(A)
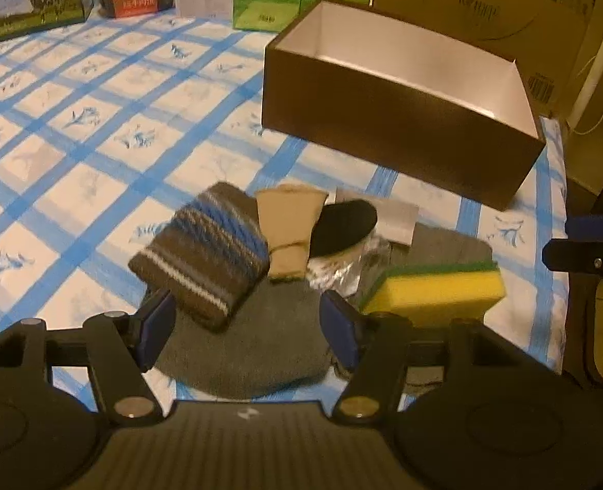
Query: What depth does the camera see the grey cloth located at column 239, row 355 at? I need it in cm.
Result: 28.6
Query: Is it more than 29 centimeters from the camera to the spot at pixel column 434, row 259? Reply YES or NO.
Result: YES
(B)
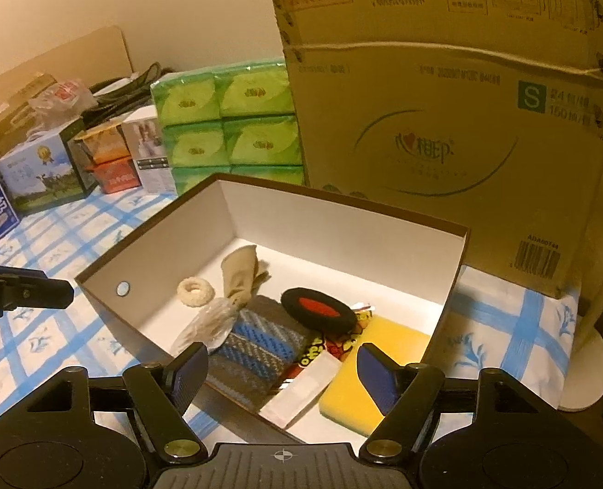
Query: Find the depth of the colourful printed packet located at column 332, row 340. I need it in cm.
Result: 36.4
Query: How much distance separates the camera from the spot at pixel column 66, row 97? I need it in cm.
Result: 105.5
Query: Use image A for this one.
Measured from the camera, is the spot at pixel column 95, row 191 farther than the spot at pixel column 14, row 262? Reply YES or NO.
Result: YES
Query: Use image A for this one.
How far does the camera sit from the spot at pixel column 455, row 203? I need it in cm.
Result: 45.2
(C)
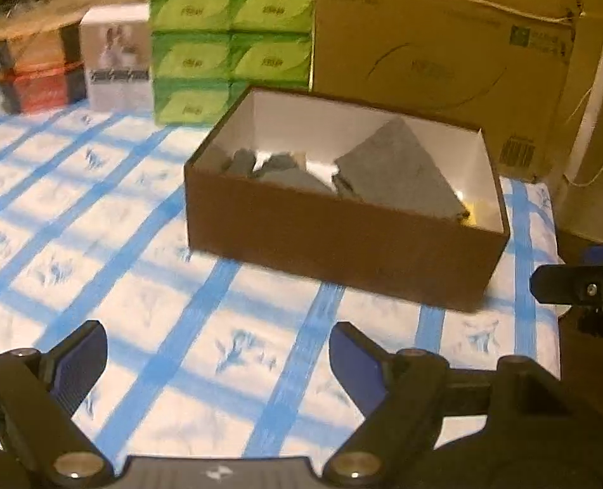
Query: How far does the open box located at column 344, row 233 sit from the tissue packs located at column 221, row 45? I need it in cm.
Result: 41.8
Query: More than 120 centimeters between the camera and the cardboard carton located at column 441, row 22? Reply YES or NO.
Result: NO
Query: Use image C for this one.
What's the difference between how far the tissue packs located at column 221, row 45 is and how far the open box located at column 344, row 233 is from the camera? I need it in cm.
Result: 22.8
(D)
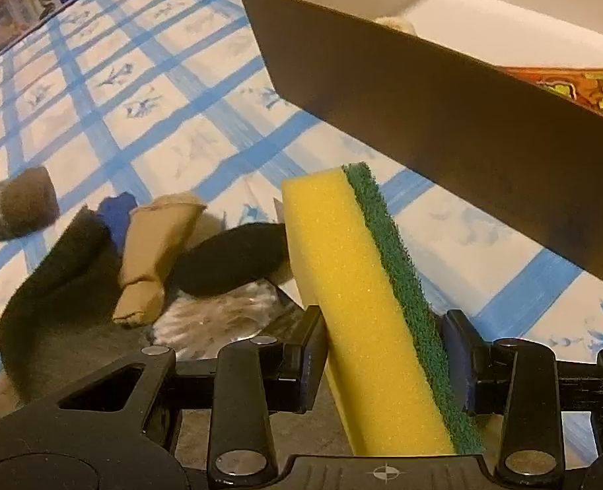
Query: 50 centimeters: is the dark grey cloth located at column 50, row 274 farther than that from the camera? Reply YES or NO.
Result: NO
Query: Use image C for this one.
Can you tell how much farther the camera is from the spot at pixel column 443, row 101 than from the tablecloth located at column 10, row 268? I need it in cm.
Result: 20.5
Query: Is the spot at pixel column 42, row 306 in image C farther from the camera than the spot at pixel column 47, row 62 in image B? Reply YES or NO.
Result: NO
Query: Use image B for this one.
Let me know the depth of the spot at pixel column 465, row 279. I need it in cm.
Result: 40.6
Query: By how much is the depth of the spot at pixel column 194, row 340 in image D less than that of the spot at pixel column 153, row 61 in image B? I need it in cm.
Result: 114.6
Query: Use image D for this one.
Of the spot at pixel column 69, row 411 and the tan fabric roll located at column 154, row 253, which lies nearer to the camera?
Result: spot at pixel column 69, row 411
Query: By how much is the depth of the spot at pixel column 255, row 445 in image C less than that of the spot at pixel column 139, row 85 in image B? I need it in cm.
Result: 94.9
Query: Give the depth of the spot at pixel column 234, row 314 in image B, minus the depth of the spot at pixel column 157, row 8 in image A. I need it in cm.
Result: -31.4
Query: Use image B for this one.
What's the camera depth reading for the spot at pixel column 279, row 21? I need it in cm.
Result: 38.7
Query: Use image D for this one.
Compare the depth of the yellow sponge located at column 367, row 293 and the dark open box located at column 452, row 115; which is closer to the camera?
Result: yellow sponge
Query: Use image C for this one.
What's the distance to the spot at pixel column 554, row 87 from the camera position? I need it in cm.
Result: 61.8
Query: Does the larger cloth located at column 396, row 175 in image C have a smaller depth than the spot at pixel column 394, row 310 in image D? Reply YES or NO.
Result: NO
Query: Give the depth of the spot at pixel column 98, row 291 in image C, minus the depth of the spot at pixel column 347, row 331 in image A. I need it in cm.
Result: 37.1
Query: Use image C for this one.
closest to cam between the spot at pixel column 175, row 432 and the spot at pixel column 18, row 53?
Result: spot at pixel column 175, row 432
